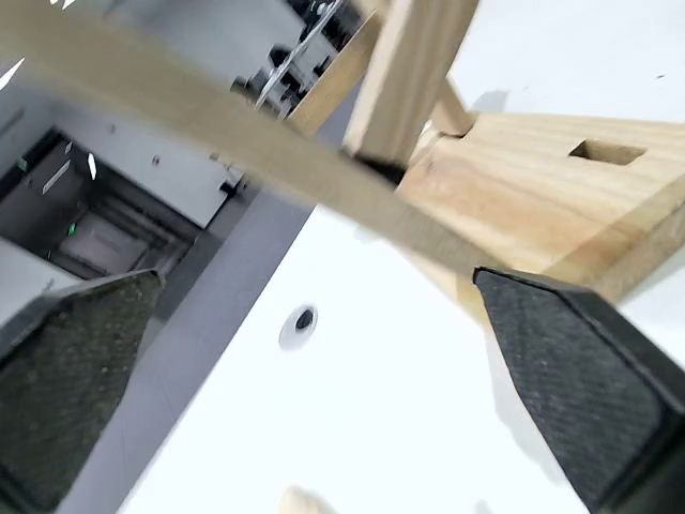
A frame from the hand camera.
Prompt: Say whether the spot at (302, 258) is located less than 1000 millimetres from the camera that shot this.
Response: yes

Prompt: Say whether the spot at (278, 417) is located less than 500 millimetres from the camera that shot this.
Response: yes

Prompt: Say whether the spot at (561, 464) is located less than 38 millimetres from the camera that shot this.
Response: no

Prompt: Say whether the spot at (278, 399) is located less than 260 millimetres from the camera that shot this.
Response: no

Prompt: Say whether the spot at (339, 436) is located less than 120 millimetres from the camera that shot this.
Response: no

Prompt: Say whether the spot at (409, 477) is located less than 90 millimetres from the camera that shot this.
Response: no

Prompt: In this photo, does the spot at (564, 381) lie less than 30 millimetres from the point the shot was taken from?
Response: no

